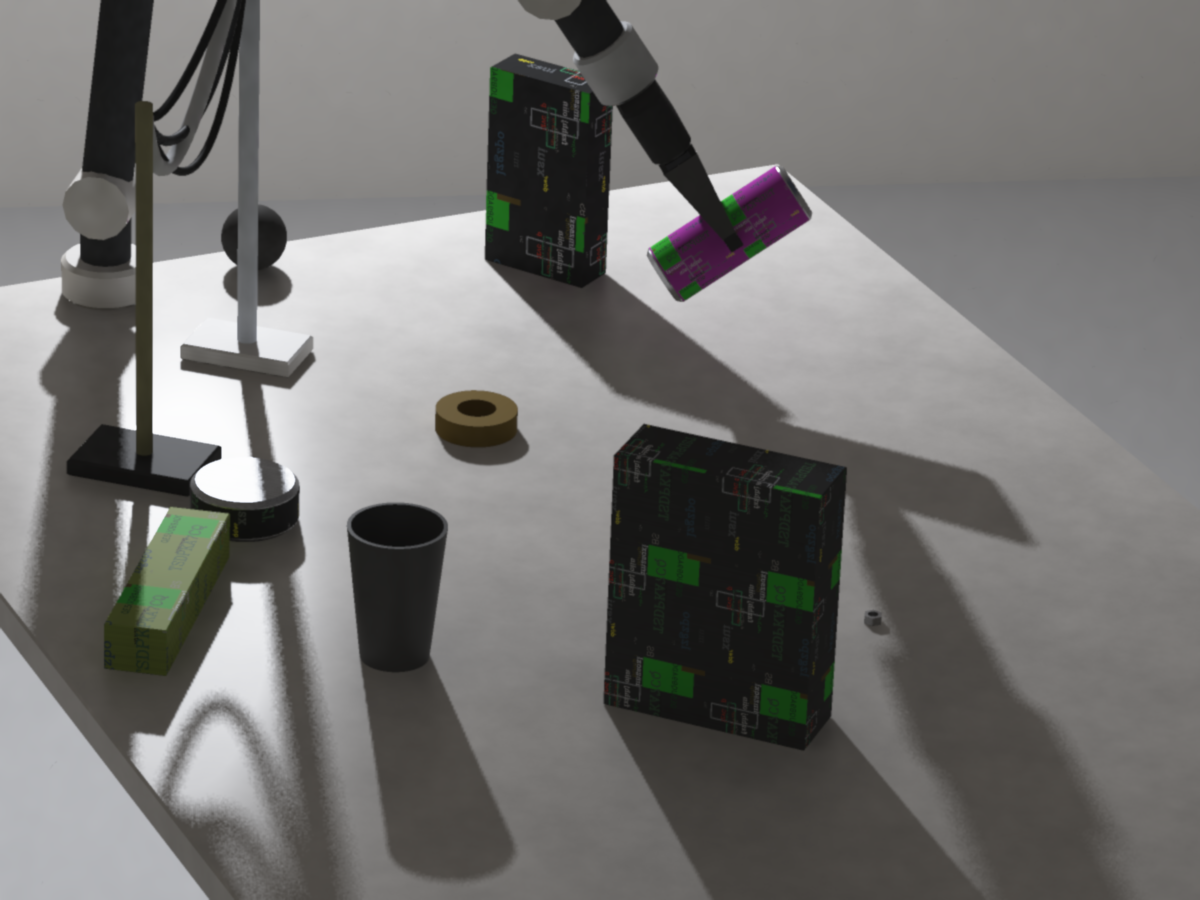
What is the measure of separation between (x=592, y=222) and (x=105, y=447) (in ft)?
1.77

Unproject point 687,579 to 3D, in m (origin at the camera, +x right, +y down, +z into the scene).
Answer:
(0.063, 0.094, 3.901)

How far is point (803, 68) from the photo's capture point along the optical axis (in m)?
7.11

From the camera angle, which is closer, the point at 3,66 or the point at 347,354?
the point at 347,354

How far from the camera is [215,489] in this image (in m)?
4.19

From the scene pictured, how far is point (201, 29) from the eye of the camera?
6.96 metres

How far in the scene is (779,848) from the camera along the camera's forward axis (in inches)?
149.50

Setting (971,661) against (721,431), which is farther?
(721,431)

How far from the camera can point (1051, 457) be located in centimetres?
436.9

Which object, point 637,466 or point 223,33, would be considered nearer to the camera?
point 637,466

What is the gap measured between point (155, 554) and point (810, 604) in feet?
1.74

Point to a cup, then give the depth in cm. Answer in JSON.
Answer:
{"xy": [396, 582], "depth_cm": 396.3}

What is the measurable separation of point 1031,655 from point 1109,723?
0.371ft

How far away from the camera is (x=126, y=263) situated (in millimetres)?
4556

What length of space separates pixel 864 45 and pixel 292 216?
0.79 meters

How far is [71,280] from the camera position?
4549 mm

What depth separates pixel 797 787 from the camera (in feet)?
12.71

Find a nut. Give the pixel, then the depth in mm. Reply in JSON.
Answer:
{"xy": [872, 617], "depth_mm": 4097}

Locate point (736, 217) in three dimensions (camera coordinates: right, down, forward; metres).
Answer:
(0.112, -0.191, 4.427)
